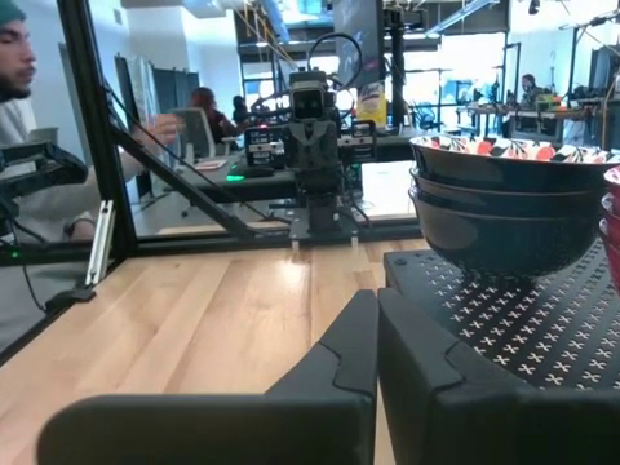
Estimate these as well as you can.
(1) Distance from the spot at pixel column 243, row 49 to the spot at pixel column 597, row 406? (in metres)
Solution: 5.160 m.
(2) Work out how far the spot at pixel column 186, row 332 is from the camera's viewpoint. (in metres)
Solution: 0.500 m.
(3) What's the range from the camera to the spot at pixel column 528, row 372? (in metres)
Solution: 0.169 m.
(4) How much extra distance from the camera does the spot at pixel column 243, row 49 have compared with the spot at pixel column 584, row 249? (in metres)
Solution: 4.499 m.
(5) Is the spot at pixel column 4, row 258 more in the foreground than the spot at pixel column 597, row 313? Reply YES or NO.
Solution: NO.
